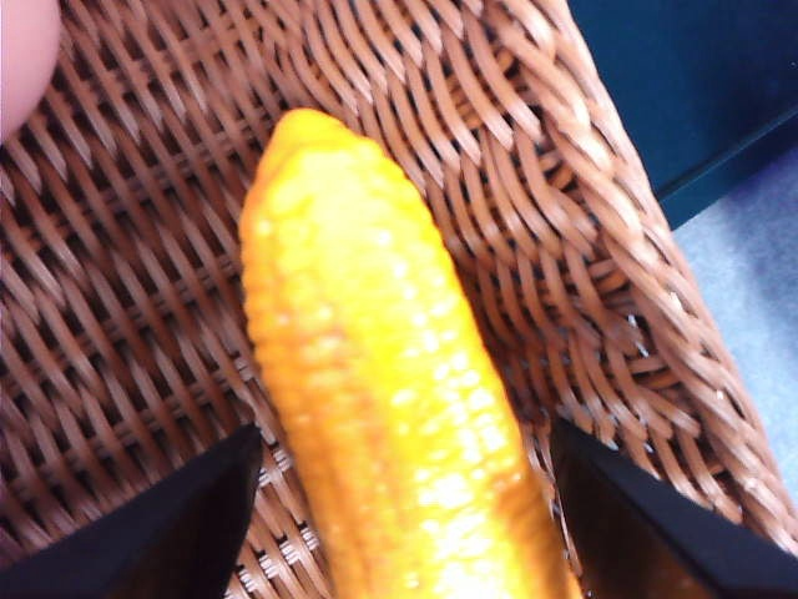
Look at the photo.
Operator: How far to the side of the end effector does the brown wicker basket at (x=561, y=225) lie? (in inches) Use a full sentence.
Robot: The off-center distance of the brown wicker basket at (x=561, y=225) from the gripper centerline is 1.1 inches right.
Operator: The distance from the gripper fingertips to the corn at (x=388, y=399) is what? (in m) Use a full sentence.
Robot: Distance from the claw tips to the corn at (x=388, y=399) is estimated at 0.026 meters.
